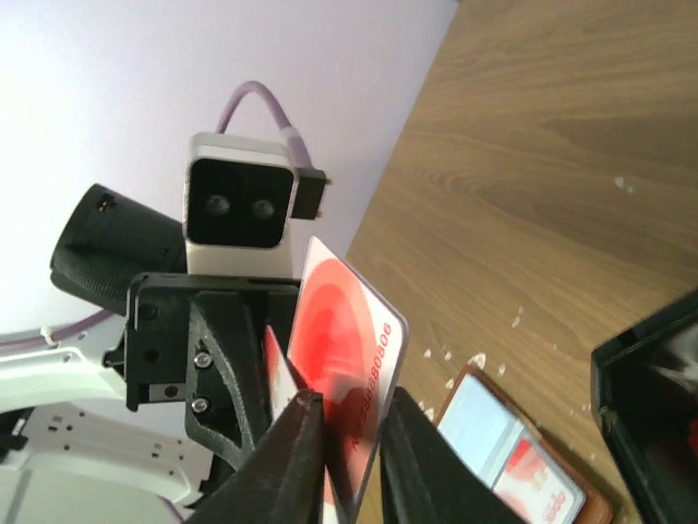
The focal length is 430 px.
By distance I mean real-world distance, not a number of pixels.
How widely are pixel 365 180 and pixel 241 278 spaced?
23.32 inches

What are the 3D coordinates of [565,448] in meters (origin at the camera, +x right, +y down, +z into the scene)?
(0.134, 0.115, 0.264)

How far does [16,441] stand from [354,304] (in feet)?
1.53

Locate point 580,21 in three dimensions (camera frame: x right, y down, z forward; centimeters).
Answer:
(21.3, -22.4, 39.0)

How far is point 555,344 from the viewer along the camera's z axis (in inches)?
11.71

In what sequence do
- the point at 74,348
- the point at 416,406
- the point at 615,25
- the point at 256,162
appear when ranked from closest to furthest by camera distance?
the point at 416,406, the point at 256,162, the point at 74,348, the point at 615,25

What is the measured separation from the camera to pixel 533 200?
366mm

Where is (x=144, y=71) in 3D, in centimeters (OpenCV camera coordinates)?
(-30.7, -28.5, 62.8)

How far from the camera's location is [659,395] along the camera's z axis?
0.639ft

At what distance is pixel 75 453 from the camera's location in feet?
1.43

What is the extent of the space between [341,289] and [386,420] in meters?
0.03

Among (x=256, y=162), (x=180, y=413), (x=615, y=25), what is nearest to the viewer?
(x=256, y=162)

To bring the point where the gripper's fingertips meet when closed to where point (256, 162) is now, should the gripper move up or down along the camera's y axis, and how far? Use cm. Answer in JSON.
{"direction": "up", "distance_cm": 7.2}

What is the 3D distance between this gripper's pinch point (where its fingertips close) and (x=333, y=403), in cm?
0.6

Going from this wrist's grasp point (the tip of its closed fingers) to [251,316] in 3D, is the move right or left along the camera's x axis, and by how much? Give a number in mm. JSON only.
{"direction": "left", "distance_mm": 42}

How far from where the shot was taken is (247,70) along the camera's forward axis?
66.3cm

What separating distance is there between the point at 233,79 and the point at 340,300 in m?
0.66

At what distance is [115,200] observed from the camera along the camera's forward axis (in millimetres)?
251

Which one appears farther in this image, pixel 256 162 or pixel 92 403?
pixel 92 403

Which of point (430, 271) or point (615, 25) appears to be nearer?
point (615, 25)

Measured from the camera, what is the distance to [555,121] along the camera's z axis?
1.230 ft

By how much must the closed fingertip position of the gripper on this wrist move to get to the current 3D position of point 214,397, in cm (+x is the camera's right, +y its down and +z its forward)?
(-5.7, 2.3, 8.1)

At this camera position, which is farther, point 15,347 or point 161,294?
point 15,347

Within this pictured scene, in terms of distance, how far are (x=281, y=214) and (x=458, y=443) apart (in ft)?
0.81

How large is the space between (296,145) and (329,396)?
0.395 ft

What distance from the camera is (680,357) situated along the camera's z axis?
0.565 ft

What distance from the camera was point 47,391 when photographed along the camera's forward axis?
13.21 inches
